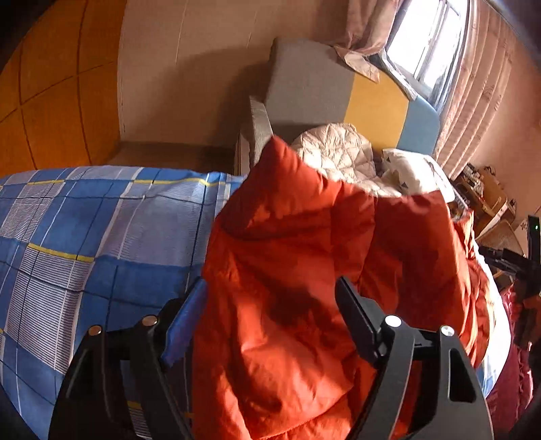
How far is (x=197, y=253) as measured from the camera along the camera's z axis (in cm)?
23.8

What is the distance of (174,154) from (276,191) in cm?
124.8

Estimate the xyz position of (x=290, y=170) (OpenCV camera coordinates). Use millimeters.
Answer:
(13, -38, 138)

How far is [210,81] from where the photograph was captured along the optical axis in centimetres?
92.0

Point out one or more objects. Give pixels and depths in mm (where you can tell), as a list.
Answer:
- blue plaid bedsheet (85, 220)
- cream quilted jacket (338, 152): 732 mm

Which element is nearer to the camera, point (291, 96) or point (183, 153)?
point (291, 96)

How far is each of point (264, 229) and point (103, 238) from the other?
22.5cm

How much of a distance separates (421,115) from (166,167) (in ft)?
5.018

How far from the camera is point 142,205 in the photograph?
261mm

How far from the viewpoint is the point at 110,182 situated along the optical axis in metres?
0.276

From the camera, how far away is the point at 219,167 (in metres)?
1.145

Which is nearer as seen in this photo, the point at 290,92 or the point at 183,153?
the point at 290,92

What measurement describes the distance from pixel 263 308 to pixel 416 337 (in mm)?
93

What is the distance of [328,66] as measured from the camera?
688 mm

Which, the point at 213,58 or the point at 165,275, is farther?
the point at 213,58

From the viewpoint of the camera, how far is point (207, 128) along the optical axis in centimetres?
113.3

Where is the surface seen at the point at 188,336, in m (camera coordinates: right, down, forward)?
(-0.036, 0.049, 0.078)

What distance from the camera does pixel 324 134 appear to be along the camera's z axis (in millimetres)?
692
